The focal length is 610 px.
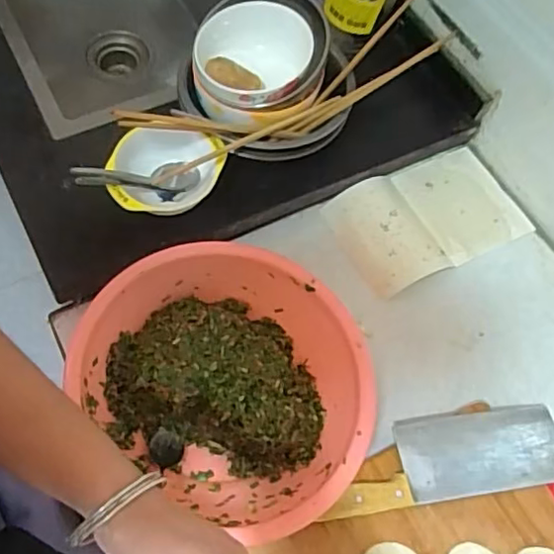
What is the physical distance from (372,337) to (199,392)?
239 mm

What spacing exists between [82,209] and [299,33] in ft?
1.051

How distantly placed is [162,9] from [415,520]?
98.1cm

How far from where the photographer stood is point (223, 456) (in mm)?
635

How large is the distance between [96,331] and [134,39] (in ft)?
2.178

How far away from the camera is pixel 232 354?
2.079 feet

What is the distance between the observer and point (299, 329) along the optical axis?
26.71 inches

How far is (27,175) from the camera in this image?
70.6 centimetres

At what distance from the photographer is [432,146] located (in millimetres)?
826

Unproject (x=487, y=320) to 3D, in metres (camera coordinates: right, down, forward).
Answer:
(0.237, 0.052, 0.760)

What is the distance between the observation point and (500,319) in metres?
0.762

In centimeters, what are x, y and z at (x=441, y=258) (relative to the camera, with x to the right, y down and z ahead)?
(18.9, -2.1, 77.3)

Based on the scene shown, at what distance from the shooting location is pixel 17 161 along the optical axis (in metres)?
0.716

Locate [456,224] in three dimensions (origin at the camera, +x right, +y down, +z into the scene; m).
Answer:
(0.218, -0.066, 0.819)

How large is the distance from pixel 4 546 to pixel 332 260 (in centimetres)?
50.4

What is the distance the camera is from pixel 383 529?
606mm

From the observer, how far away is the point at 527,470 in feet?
2.136

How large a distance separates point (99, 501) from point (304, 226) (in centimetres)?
52.9
